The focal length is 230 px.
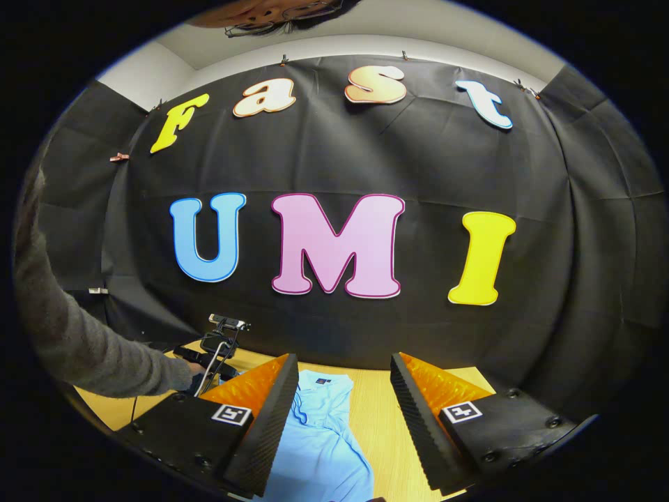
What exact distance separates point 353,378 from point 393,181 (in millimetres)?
692

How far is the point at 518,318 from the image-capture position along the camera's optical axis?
52.0 centimetres

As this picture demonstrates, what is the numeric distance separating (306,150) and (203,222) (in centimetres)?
41.4

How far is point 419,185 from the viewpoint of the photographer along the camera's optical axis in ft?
1.832

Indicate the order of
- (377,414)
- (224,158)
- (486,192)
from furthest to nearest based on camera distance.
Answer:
(224,158)
(486,192)
(377,414)

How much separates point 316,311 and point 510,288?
0.618m

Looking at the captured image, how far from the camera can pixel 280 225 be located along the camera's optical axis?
2.025ft

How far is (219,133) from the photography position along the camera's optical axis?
2.000 feet

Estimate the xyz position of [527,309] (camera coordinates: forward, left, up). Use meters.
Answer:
(0.508, -0.642, -0.218)

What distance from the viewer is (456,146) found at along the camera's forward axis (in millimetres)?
529

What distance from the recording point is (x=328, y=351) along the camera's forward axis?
67.6 cm

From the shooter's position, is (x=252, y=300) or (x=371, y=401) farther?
(x=252, y=300)

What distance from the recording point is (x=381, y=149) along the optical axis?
0.571 meters

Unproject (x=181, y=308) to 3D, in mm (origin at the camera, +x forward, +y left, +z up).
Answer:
(695, 603, -249)

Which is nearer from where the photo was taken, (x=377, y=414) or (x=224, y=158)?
(x=377, y=414)

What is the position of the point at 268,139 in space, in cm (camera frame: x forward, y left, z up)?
(60.8, 21.2, 40.3)

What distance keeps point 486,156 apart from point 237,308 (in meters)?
0.980

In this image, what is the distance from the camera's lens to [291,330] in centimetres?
67.2

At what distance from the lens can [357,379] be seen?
60.2 centimetres

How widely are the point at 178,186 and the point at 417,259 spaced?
2.751 feet

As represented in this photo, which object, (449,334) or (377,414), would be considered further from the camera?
(449,334)

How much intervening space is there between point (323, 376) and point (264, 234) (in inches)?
21.26

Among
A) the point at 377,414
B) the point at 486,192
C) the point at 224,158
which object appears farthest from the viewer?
the point at 224,158
